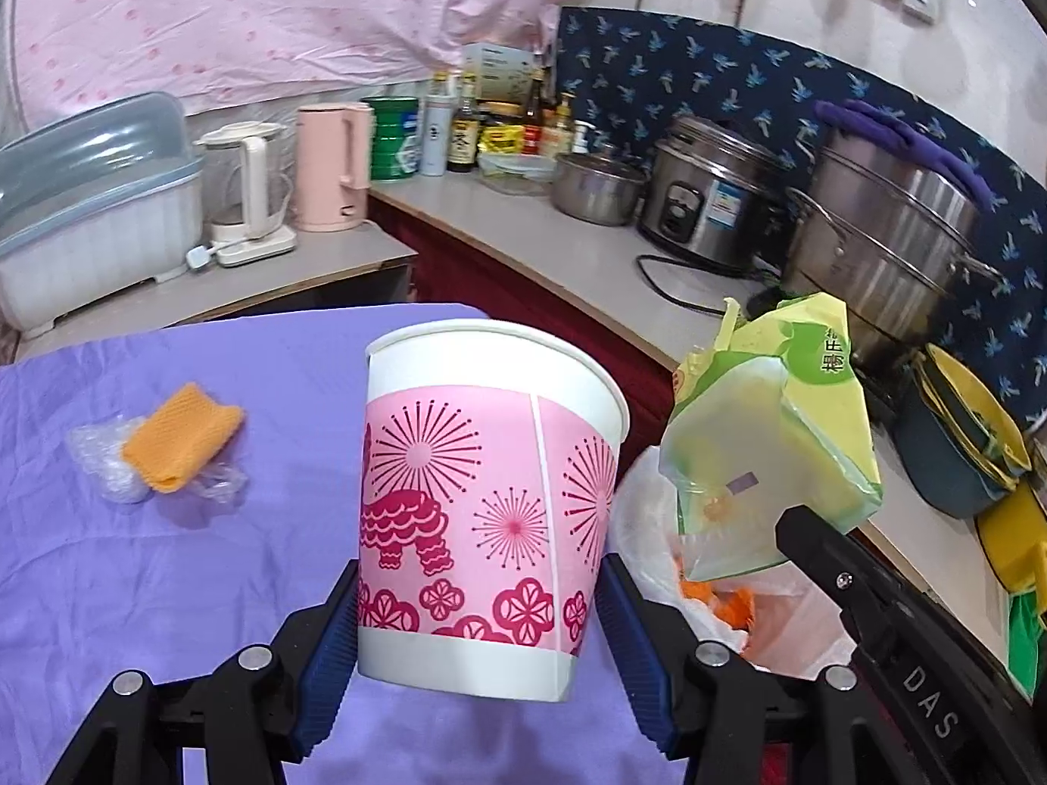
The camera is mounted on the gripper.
The pink paper cup measures 5.9cm across.
The depth of the pink paper cup is 10.1cm.
